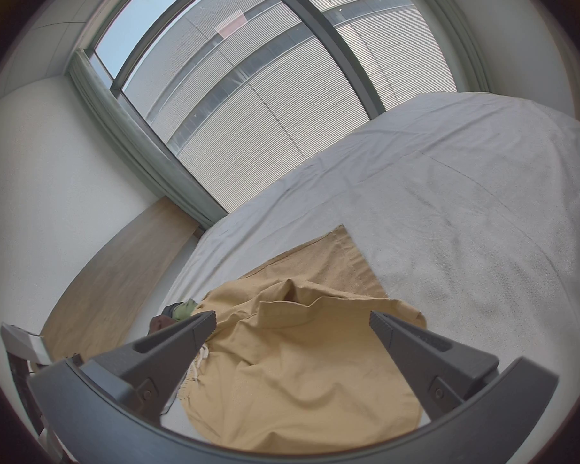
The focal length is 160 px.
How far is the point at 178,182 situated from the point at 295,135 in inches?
36.21

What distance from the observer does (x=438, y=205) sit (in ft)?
0.688

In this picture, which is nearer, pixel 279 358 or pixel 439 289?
pixel 439 289

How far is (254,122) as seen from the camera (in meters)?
0.960

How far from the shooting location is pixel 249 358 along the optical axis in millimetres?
211

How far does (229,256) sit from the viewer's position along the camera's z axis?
61.1 centimetres

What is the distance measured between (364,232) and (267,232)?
1.107 ft

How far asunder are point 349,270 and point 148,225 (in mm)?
1291

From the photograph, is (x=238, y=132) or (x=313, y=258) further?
(x=238, y=132)

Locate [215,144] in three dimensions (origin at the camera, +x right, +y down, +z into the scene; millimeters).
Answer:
(-535, -623, 1041)

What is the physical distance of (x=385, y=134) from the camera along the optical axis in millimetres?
544

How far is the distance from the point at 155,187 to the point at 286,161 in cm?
108.2

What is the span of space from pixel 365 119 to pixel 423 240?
1.109 m

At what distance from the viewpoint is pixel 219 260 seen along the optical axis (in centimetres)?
64.6

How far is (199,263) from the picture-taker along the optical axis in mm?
801

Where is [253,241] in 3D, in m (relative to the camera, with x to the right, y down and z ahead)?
(-0.127, 0.034, 0.567)

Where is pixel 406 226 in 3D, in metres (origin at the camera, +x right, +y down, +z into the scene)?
(0.188, -0.009, 0.232)

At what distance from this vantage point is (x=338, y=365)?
157 millimetres

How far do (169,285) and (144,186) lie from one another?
33.88 inches

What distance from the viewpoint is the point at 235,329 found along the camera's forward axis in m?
0.240

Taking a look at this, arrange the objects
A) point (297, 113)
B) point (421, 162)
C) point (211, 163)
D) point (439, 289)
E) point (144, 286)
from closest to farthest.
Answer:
point (439, 289), point (421, 162), point (144, 286), point (297, 113), point (211, 163)

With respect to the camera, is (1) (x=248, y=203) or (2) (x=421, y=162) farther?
(1) (x=248, y=203)

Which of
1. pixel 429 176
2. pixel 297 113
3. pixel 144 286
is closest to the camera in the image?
pixel 429 176
